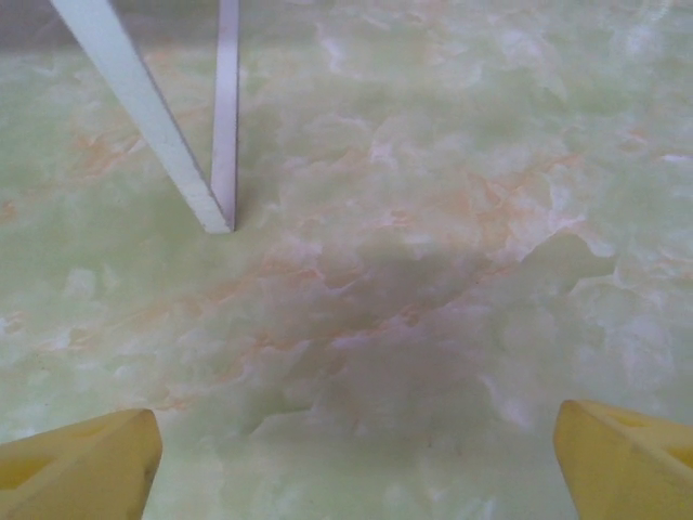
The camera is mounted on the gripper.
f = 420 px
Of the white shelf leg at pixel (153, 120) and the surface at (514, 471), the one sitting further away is the surface at (514, 471).
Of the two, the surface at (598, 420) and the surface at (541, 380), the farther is the surface at (541, 380).
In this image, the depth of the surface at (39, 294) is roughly 19 centimeters.
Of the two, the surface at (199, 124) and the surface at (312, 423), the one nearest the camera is the surface at (312, 423).
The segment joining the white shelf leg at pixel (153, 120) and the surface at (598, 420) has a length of 14 centimeters.
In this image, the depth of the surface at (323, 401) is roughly 18 centimeters.
